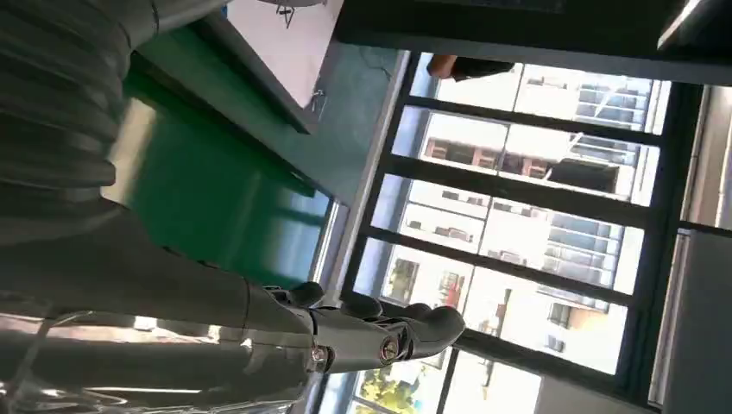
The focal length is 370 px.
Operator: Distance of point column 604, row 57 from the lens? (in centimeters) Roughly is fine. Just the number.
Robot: 44
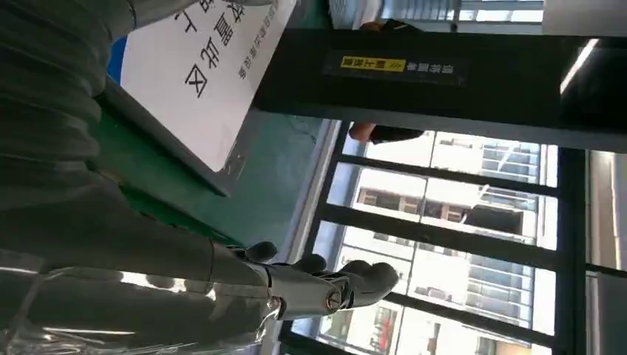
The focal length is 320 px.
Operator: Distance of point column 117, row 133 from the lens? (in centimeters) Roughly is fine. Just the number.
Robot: 33
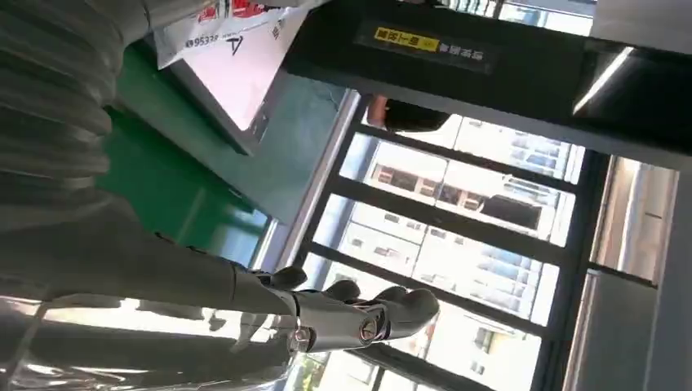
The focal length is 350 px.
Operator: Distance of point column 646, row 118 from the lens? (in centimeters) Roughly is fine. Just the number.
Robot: 43
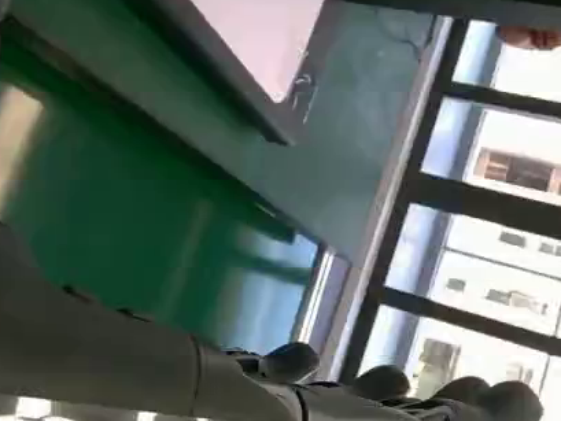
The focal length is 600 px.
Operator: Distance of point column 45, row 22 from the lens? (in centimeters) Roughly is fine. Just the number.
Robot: 35
